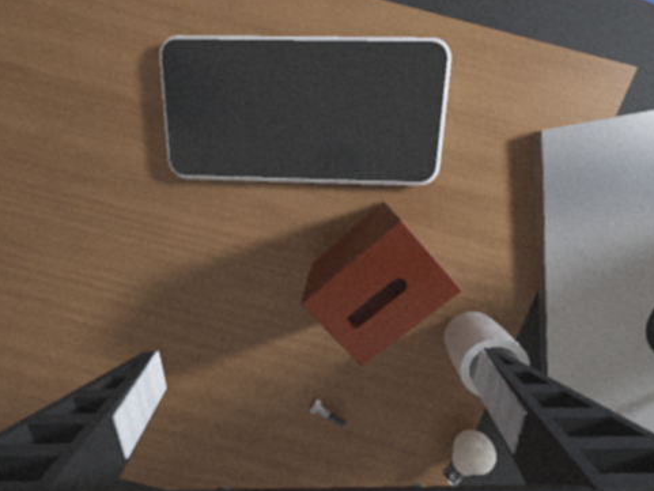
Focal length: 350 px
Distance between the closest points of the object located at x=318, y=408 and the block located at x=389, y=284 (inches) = 2.8
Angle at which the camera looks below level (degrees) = 76
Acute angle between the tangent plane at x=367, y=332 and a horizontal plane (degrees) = 1
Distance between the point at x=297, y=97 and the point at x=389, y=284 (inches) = 4.5
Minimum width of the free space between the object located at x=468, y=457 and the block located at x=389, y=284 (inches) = 4.5
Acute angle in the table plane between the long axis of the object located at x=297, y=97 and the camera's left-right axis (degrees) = 2
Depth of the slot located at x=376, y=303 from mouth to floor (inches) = 0.3
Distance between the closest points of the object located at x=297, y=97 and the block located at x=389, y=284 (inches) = 0.4
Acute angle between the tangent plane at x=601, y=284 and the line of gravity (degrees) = 90
